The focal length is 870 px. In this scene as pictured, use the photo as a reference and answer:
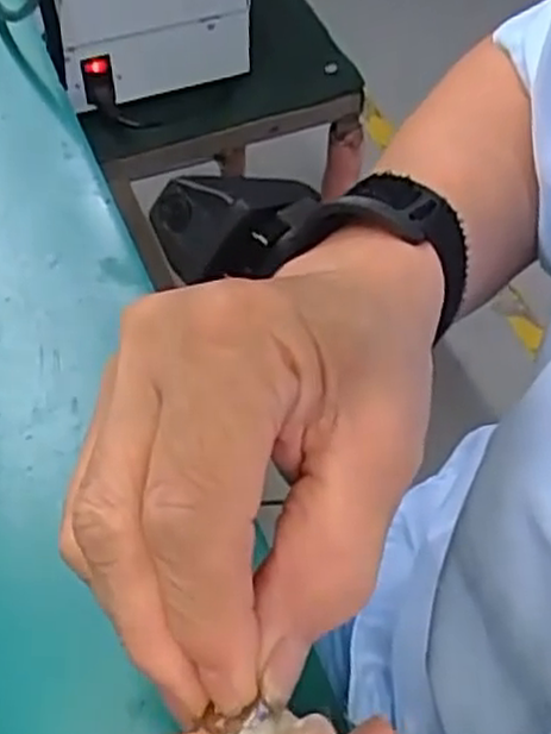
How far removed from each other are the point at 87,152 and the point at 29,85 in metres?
0.06

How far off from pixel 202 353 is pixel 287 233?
109 millimetres

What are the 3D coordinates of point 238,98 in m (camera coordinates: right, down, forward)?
(-0.038, -0.260, 0.849)

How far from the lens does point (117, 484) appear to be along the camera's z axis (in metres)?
0.18

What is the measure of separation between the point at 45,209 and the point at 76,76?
0.47 meters

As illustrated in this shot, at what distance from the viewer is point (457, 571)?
0.32 m

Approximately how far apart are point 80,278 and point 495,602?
0.665 ft

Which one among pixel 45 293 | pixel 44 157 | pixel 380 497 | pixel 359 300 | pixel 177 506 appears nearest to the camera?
pixel 177 506

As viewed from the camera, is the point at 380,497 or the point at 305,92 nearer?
the point at 380,497

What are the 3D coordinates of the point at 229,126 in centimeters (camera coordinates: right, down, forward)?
(-4.6, -23.1, 84.1)

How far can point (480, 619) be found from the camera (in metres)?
0.31

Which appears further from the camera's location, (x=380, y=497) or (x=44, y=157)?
(x=44, y=157)

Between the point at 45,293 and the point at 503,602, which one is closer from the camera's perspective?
the point at 503,602

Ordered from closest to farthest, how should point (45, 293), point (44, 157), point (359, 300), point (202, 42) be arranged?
1. point (359, 300)
2. point (45, 293)
3. point (44, 157)
4. point (202, 42)

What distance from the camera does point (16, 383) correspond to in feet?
1.07

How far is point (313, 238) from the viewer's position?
272mm

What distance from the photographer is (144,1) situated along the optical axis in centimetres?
86.0

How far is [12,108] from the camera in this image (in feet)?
1.39

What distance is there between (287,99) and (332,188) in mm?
110

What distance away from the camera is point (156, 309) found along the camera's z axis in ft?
0.63

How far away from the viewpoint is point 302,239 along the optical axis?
0.27 meters

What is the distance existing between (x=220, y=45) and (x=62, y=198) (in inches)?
19.88

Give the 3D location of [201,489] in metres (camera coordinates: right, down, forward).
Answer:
(-0.014, 0.023, 0.165)
